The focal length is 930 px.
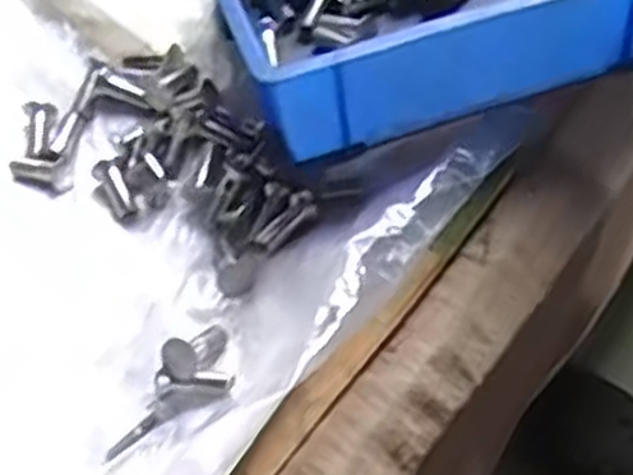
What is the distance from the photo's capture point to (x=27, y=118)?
55.0 cm

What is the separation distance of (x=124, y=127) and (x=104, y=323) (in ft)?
0.42

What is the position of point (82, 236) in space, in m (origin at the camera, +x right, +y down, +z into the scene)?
(-0.123, 0.000, 0.506)

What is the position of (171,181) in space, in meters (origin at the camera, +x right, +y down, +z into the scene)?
(-0.079, -0.031, 0.523)

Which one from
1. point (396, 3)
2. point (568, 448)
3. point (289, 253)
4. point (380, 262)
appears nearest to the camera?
point (380, 262)

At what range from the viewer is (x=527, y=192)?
49.9 centimetres

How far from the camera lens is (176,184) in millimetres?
523

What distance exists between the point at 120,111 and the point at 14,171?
67 millimetres

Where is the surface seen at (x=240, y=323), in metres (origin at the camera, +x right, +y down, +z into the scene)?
(-0.037, 0.042, 0.462)

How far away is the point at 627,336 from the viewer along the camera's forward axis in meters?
0.73

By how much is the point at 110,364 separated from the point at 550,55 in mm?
277

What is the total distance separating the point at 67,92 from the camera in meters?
0.56

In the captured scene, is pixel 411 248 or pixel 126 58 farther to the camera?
pixel 126 58

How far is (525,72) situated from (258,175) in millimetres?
155

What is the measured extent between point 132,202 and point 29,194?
0.06m

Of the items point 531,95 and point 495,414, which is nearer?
point 531,95

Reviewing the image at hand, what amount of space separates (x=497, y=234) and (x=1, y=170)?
27.5 centimetres

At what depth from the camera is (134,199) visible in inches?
20.34

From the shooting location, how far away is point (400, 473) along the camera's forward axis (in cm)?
45.8

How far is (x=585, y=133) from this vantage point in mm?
524

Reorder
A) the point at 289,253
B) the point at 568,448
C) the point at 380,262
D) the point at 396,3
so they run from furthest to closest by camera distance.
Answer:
1. the point at 568,448
2. the point at 396,3
3. the point at 289,253
4. the point at 380,262

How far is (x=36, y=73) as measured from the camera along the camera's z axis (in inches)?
22.36

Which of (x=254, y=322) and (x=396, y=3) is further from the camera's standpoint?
(x=396, y=3)
